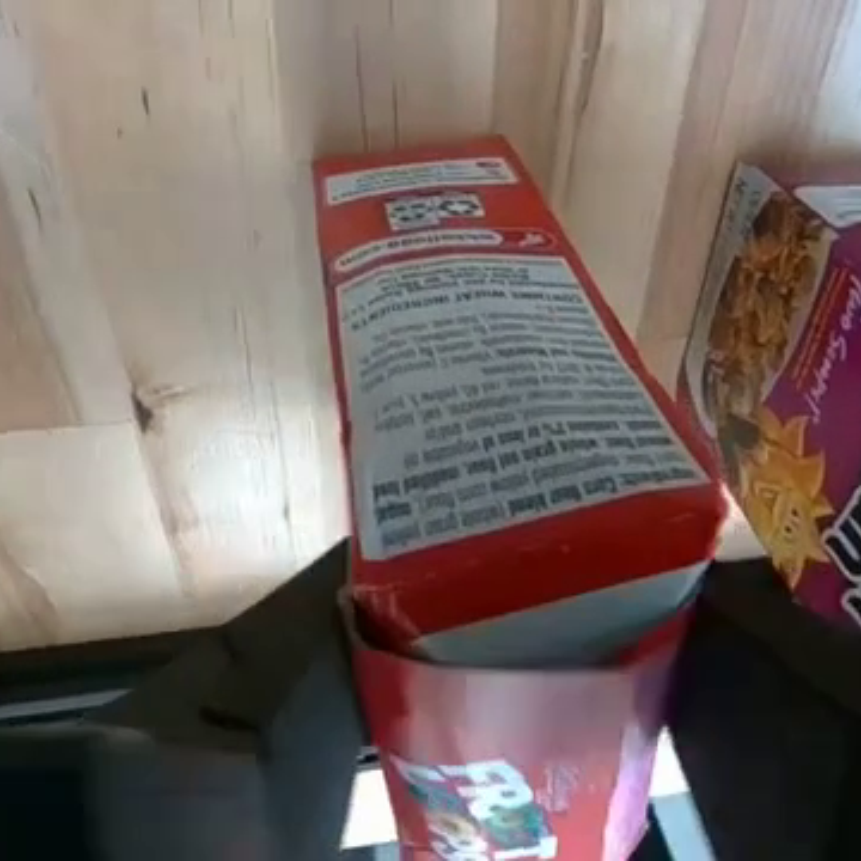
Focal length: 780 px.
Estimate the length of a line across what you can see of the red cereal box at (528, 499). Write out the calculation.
Real span ≈ 3.7 cm
Opposite edges: (349, 511), (722, 488)
Span in pixels = √((722 - 349)² + (511 - 488)²) = 374 px
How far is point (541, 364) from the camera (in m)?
0.091
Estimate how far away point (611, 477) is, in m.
0.076
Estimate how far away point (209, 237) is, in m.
0.171
